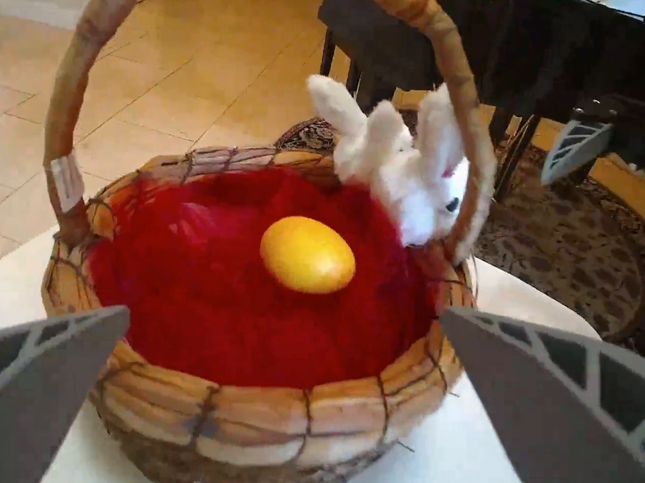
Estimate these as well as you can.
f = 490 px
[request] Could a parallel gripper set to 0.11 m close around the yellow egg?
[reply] yes
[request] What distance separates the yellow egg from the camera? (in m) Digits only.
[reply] 0.26
